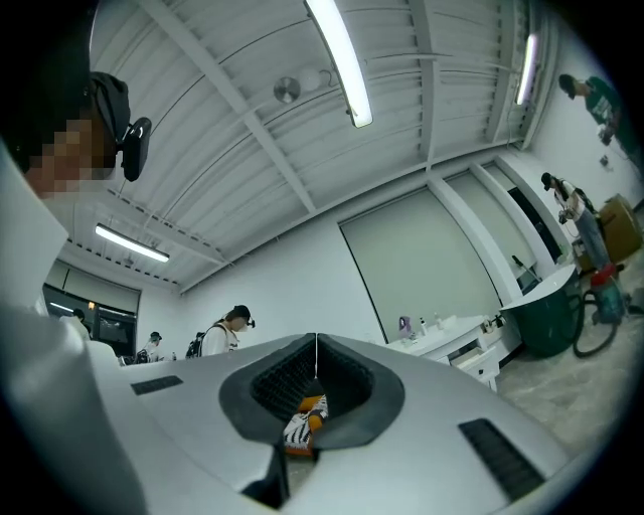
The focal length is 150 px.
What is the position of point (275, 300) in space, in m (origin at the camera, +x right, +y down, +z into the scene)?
(-0.593, 0.551, 2.034)

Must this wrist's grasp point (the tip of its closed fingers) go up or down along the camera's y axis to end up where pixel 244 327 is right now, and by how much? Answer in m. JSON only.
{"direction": "down", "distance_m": 0.582}

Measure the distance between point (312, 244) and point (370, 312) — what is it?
1.17 meters

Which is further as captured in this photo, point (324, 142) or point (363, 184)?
point (363, 184)

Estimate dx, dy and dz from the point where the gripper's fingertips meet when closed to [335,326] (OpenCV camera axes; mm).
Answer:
(206, 680, 1499)

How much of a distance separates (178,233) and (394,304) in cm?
314.6

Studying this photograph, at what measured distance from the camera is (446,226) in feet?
5.37

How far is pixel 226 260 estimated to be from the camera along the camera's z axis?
2500 millimetres

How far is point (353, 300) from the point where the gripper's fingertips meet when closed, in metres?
1.63

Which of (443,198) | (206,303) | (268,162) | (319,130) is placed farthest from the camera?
(206,303)

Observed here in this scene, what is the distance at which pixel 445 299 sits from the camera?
4.592 ft

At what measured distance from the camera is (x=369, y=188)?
6.320 ft

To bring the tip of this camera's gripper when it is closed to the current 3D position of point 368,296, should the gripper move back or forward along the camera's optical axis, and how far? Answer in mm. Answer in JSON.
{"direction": "forward", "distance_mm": 1503}

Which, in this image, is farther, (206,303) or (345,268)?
(206,303)

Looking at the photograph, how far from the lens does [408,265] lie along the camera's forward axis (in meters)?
1.69

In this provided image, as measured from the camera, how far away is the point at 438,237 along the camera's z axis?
5.379ft

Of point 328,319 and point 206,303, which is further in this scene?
point 206,303

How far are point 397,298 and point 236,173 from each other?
2.34 metres

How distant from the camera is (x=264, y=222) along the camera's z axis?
7.377 feet

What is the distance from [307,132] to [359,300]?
188.6cm

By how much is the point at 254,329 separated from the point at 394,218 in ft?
8.40

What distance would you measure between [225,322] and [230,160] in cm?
163.8

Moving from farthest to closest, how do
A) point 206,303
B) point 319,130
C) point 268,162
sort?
point 206,303, point 268,162, point 319,130

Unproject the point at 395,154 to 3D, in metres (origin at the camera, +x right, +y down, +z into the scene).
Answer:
(1.076, -1.468, 1.698)

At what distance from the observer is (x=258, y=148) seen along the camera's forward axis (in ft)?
4.26

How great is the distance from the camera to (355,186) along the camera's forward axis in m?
1.95

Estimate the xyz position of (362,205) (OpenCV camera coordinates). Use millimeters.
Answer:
(642, -788, 2043)
